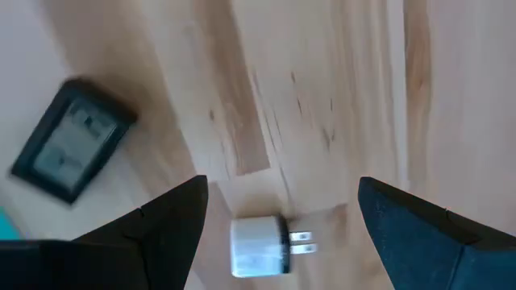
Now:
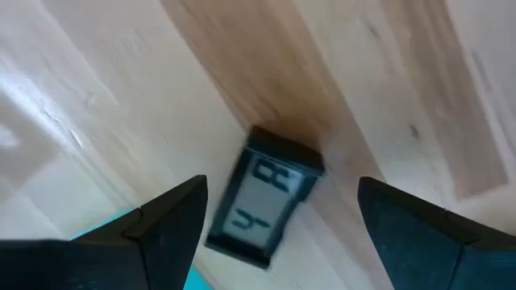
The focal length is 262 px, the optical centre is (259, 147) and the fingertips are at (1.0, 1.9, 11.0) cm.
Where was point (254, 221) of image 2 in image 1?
[66, 159]
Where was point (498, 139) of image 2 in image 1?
[265, 134]
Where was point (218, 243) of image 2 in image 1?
[26, 177]
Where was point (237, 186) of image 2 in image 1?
[54, 125]
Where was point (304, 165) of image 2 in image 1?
[116, 117]
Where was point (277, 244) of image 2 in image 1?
[85, 185]
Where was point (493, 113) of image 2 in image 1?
[262, 114]
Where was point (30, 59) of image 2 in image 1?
out of view
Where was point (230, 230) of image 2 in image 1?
[41, 167]
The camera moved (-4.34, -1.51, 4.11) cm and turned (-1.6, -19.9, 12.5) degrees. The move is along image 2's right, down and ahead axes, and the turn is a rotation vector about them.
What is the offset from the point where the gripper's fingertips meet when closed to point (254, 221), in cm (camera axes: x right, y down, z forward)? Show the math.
Same point in image 1: (66, 159)
Lens distortion: small
Without the rotation = (66, 159) rotated by (1.6, 19.9, -12.5) degrees = (186, 176)
Parallax in x = 186 - 254 = -68 px
Pixels from centre = 186 - 259 = -73 px
Depth = (focal length × move right - pixels from centre × move ahead) / parallax = (262 × (-4.34) - (-73) × 4.11) / (-68) = (-1137.08 - (-300.03)) / (-68) = -837.05 / (-68) = 12.3 cm
Right of the camera = (x - centre x) × depth / focal length = (254 - 259) × 12.3 / 262 = -0.2 cm
Down from the camera = (y - centre y) × depth / focal length = (221 - 147) × 12.3 / 262 = 3.5 cm
Offset = (right, down, depth) - fingertips = (-0.2, 3.5, 12.3) - (1.0, 1.9, 11.0) = (-1.2, 1.6, 1.3) cm
If I closed now, would that point be between the fingertips? no
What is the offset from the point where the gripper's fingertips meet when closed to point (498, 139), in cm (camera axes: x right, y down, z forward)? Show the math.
Same point in image 1: (265, 134)
Lens distortion: small
Without the rotation = (265, 134) rotated by (1.6, 19.9, -12.5) degrees = (356, 114)
Parallax in x = 356 - 498 = -142 px
Pixels from centre = 356 - 259 = 97 px
Depth = (focal length × move right - pixels from centre × move ahead) / parallax = (262 × (-4.34) - 97 × 4.11) / (-142) = (-1137.08 - 398.67) / (-142) = -1535.75 / (-142) = 10.8 cm
Right of the camera ≈ 10.0 cm
Down from the camera ≈ -0.3 cm
Offset = (right, down, depth) - fingertips = (10.0, -0.3, 10.8) - (1.0, 1.9, 11.0) = (9.0, -2.2, -0.2) cm
If I closed now, would that point be between the fingertips? no
